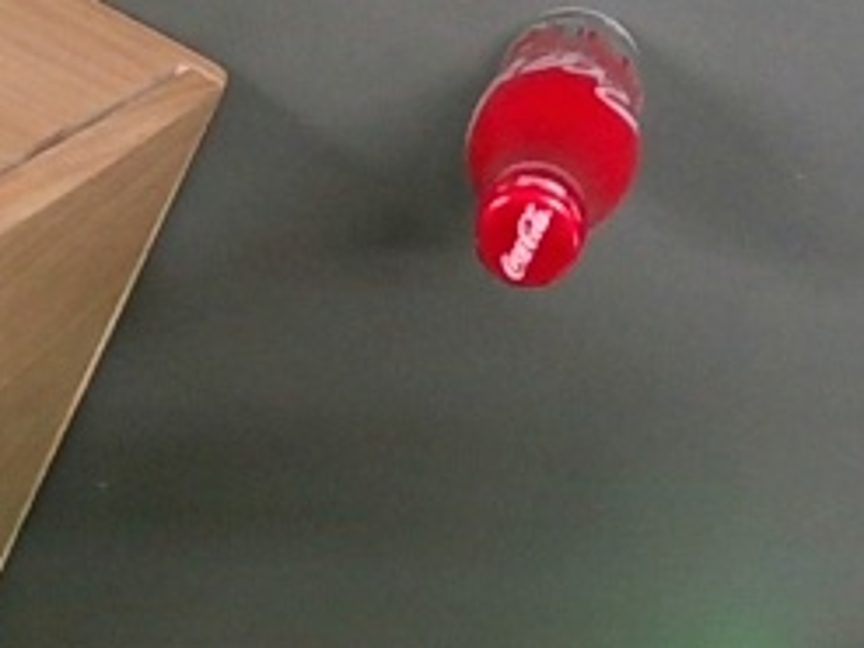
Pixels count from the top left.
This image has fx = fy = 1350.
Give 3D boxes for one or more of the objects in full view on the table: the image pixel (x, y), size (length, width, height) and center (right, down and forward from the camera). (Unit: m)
red bottle: [550, 148]; [0.047, 0.041, 0.184]; [0.040, -0.066, 0.416] m

